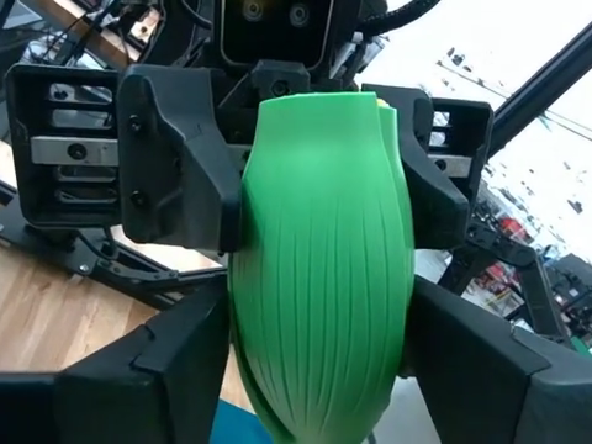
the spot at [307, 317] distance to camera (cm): 8.1
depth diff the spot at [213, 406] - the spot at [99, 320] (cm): -41.6
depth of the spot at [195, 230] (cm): 10.2
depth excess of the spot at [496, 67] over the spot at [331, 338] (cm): 379.7
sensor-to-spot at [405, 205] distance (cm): 8.6
